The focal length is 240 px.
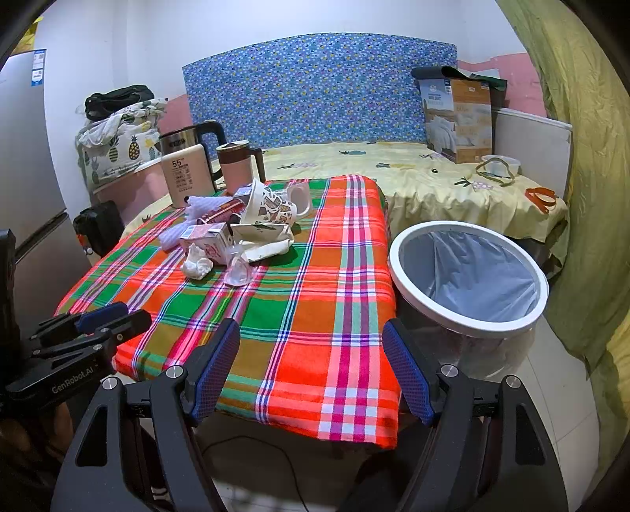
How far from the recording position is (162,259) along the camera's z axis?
0.364 meters

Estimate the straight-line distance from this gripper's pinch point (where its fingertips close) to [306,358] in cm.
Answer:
8.2

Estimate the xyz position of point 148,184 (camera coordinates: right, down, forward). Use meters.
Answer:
(-0.849, -0.412, 1.037)

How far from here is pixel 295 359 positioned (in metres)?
0.196

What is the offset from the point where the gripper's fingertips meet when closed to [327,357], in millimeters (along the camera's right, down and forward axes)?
(16, 46, 66)

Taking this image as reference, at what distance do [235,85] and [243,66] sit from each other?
0.504 feet

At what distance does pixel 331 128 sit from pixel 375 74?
1.649 feet

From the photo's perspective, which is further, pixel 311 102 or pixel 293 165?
pixel 311 102

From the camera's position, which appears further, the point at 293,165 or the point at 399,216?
the point at 293,165

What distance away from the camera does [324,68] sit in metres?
1.186

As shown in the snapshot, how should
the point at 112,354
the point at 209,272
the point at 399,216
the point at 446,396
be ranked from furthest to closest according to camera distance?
the point at 399,216, the point at 209,272, the point at 112,354, the point at 446,396

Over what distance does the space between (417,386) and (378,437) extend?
103 mm

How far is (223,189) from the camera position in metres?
0.665

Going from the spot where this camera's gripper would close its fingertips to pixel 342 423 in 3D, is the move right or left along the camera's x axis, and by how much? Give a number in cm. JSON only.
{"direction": "right", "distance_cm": 2.4}

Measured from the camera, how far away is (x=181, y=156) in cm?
52.2

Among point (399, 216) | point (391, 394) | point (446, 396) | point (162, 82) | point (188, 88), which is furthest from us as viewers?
point (188, 88)

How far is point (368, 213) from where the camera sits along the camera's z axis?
41.5 centimetres

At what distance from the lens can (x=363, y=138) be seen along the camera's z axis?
144.8cm

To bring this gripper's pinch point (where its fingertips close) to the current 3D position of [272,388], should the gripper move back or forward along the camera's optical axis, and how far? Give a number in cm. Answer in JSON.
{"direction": "forward", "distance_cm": 4.3}

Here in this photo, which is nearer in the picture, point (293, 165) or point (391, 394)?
point (391, 394)

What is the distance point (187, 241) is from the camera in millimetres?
312

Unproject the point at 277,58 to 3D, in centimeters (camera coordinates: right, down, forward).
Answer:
(-20.2, -132.1, 115.0)

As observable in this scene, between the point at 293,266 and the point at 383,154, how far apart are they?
3.800ft

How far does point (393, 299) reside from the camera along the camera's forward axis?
0.835 feet

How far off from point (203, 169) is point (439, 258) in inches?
23.88

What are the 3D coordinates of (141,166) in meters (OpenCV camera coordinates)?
(-0.860, -0.489, 0.962)

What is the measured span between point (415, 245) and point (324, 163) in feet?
2.860
